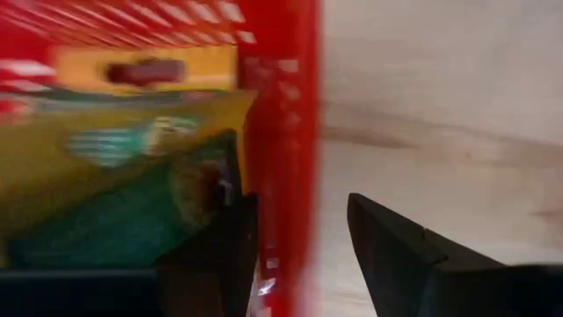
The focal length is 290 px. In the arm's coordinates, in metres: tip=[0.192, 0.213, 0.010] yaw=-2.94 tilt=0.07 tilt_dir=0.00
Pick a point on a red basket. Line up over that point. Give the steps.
Red basket: pixel (273, 26)
Spot straight below the gripper: (306, 178)
Gap right in the picture ≈ -0.014 m
Gap up in the picture ≈ 0.064 m
Picture right, in the arm's axes = (cos(yaw), sin(yaw)) = (cos(-2.94), sin(-2.94)) = (-0.980, -0.200)
Picture up, in the arm's axes = (-sin(yaw), cos(yaw)) = (0.200, -0.980)
Move = gap right · picture right + gap up · picture up = -0.014 · (-0.980, -0.200) + 0.064 · (0.200, -0.980) = (0.027, -0.060) m
New position = tip + move = (0.192, 0.213) + (0.027, -0.060) = (0.219, 0.153) m
Distance to move = √(0.027² + (-0.060)²) = 0.066 m
Lined up before the move (within 0.02 m)? 0.066 ≥ 0.02, so no
